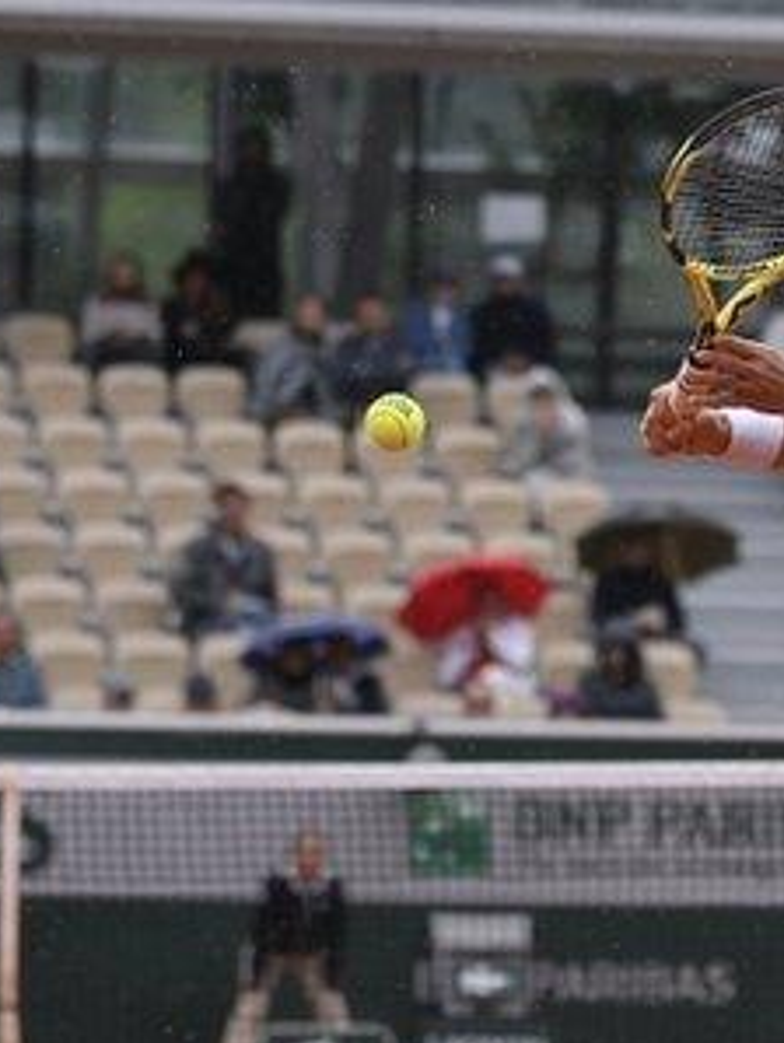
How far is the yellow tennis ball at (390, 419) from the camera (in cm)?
722.1
